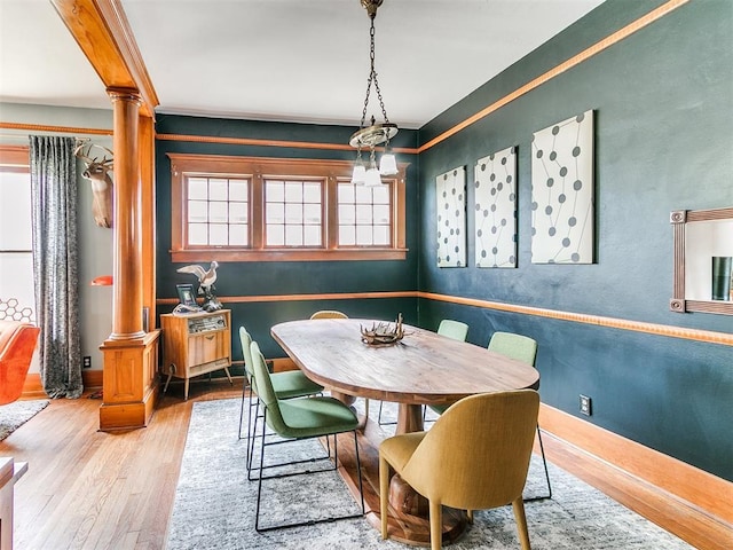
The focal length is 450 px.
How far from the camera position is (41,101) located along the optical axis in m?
4.40

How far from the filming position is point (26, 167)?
14.6 ft

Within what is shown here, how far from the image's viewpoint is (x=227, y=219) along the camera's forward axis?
5.05 meters

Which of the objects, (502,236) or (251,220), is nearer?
(502,236)

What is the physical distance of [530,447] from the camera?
64.1 inches

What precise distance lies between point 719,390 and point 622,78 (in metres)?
1.82

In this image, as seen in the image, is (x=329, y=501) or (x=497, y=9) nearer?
(x=329, y=501)

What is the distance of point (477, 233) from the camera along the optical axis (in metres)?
4.26

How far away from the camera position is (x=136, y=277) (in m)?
3.66

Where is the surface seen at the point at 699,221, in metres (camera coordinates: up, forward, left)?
(0.27, 2.29, -1.70)

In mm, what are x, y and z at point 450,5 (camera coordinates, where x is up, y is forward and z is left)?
(1683, 2799, -525)

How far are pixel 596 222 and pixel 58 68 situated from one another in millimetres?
4306

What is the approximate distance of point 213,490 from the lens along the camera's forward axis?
100 inches

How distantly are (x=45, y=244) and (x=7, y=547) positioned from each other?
4300 millimetres

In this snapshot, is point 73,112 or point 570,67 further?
point 73,112

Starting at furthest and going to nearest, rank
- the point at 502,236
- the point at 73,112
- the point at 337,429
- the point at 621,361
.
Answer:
the point at 73,112 > the point at 502,236 > the point at 621,361 > the point at 337,429

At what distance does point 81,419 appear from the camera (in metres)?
3.74

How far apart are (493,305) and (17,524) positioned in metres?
3.50

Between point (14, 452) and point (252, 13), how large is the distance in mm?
3354

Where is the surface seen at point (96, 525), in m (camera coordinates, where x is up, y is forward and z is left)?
(-1.23, 2.21, 1.33)

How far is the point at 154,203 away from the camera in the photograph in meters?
4.59

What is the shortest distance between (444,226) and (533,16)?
2.25 m

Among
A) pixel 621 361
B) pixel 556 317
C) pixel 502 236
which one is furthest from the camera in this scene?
pixel 502 236
